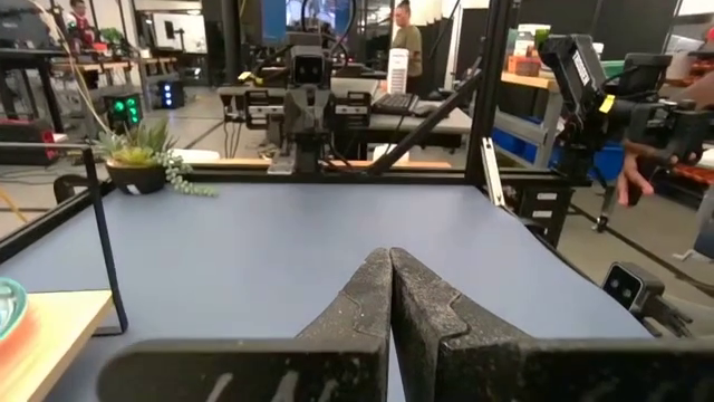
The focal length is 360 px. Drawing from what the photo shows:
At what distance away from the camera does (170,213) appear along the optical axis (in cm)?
58.9

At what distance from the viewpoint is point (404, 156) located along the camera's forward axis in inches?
36.84

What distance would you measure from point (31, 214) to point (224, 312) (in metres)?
2.843

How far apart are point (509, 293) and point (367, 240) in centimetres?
20.5

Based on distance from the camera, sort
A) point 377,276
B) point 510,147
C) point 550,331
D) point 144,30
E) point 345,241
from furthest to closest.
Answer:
point 144,30
point 510,147
point 345,241
point 550,331
point 377,276

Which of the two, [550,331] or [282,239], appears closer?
[550,331]

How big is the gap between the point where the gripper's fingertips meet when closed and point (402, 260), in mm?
16

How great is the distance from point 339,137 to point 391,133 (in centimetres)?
15.7

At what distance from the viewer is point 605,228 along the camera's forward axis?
2544 millimetres

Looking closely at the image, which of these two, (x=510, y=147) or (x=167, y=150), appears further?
(x=510, y=147)

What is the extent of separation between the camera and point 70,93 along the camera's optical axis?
3.738 meters

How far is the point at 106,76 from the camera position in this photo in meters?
4.124

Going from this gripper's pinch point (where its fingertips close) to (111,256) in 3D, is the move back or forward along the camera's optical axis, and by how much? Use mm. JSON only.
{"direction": "forward", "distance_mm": 206}

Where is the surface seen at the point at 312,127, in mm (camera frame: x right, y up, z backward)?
(-63, 103, -485)

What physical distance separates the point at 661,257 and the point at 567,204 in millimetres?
1914

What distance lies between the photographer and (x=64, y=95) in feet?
12.140

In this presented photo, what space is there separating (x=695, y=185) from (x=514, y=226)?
137.61 inches

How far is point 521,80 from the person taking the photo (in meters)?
2.207

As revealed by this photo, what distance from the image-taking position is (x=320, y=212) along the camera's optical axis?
62.0 centimetres

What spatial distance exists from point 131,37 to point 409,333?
5.455m

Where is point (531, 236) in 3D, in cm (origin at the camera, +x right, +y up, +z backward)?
(27.1, -5.0, -56.9)

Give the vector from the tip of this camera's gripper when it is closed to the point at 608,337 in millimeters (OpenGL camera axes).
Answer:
(239, -114, -248)

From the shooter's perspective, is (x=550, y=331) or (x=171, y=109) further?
(x=171, y=109)

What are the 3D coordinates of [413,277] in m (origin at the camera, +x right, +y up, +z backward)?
(0.012, -0.017, -0.084)

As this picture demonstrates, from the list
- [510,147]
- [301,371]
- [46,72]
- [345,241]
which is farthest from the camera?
[46,72]

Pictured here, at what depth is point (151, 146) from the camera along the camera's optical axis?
0.663 meters

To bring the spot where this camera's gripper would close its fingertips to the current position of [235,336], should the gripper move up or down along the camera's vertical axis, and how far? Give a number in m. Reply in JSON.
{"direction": "down", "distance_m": 0.107}
